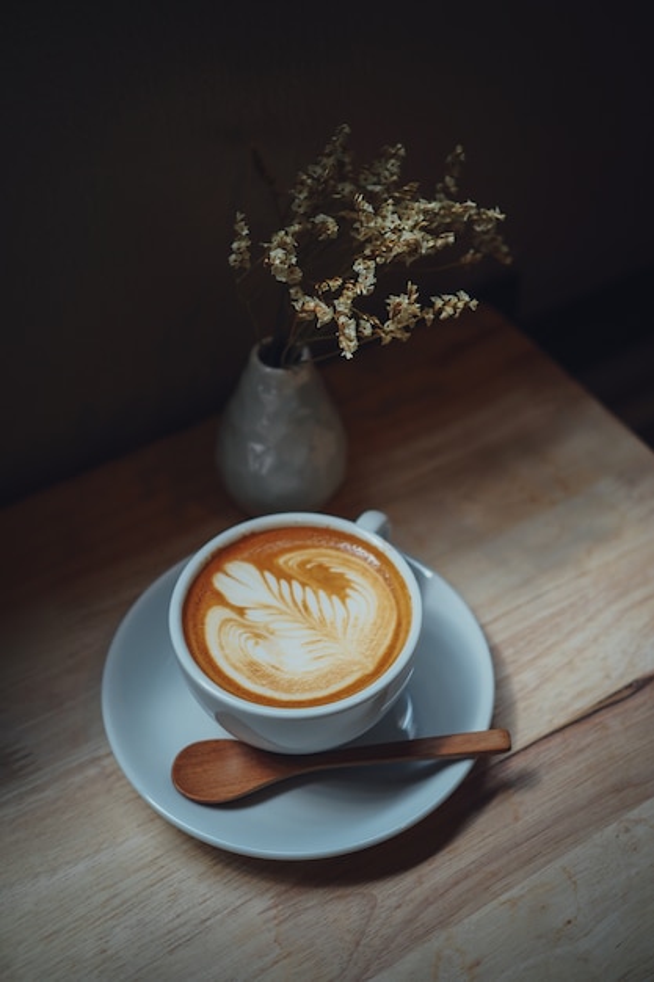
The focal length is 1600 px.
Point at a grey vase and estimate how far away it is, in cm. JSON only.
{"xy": [281, 440], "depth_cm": 69.2}
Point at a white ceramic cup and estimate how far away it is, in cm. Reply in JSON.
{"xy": [300, 719], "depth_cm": 58.6}
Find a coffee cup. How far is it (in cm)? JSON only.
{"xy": [297, 628], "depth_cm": 62.3}
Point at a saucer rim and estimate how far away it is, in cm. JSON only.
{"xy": [250, 846], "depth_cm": 59.7}
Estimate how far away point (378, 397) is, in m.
0.793
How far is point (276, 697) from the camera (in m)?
0.599
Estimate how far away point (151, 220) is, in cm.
70.1
